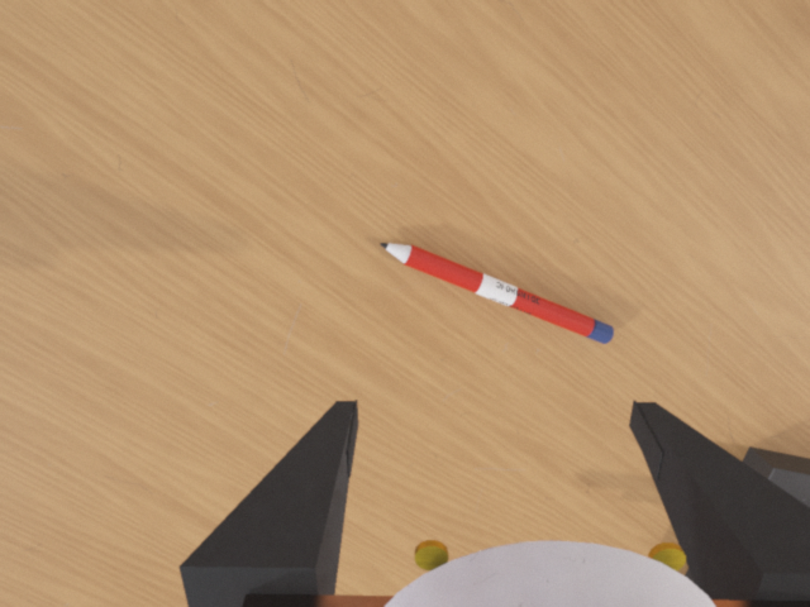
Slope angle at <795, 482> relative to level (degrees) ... 0
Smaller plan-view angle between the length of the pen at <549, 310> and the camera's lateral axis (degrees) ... 24
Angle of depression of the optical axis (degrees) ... 70
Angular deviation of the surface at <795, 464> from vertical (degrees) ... 0
